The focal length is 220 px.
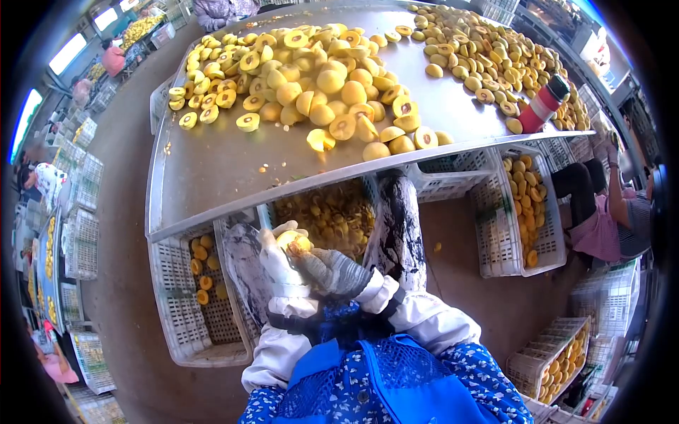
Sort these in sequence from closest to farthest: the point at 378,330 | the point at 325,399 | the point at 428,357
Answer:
the point at 325,399 → the point at 428,357 → the point at 378,330

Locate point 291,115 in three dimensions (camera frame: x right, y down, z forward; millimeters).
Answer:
(-114, -257, 485)

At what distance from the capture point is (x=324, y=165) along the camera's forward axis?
491 millimetres

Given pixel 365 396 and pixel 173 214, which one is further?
pixel 173 214

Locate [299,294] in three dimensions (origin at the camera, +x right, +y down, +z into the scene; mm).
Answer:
(-62, 122, 336)

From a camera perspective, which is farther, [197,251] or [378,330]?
[197,251]

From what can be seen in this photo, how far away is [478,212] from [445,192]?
0.201 m

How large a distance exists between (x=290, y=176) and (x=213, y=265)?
59.7cm

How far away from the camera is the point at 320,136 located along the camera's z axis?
0.466m

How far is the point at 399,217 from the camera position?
0.430m

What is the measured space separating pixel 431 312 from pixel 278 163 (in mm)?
436

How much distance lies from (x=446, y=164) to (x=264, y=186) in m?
0.799

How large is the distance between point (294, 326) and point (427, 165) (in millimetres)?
821

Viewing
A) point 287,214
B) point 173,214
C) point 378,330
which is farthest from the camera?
point 287,214

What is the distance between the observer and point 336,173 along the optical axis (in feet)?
1.351

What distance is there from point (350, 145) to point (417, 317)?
41.5 centimetres

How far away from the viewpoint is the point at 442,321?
288 mm

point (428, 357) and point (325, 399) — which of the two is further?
point (428, 357)

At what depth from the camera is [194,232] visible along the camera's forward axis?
30.90 inches

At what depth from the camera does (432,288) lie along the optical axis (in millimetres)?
767

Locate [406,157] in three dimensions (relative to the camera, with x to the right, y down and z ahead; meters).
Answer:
(0.142, -0.129, 0.422)

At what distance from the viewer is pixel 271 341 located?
29.4 centimetres

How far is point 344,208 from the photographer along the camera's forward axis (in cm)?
70.8
